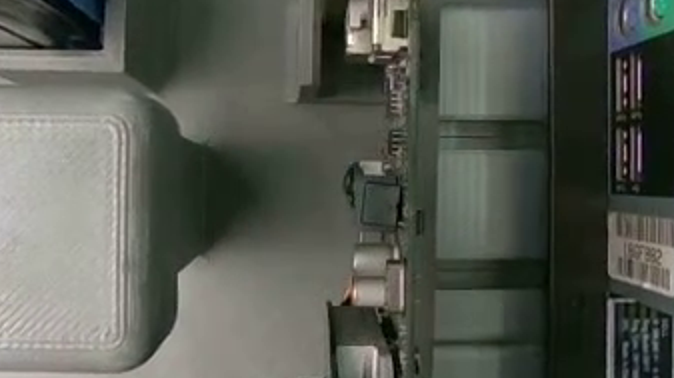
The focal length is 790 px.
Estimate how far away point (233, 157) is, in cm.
21.9
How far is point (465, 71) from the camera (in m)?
0.224
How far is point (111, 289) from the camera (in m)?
0.077
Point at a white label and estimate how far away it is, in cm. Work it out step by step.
Pixel: (643, 239)
Edge pixels: (644, 215), (644, 289)
Size in pixels = 289 - 215 = 74 px
True size: about 1.8 cm
Distance from the camera = focal length * true size / size in pixels = 790 * 1.8 / 74 = 19.2 cm
